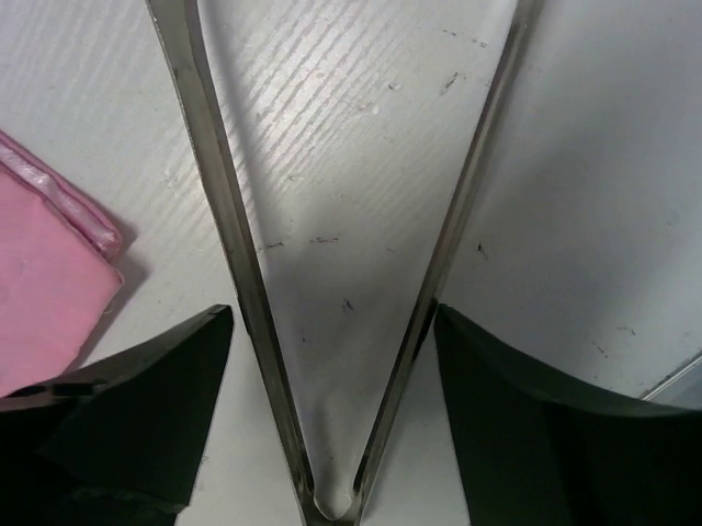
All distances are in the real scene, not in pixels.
1. Distance, the spot at [486, 464] to the spot at [233, 55]?
About 0.136 metres.
2. depth from camera for the spot at [377, 384]
About 0.166 metres.
3. Please tell me the depth of the spot at [150, 323] as seen from the camera.
About 0.167 metres.
4. Say whether the spot at [221, 258] is located less than 0.2 metres from the camera that shot this. Return a boolean.
True
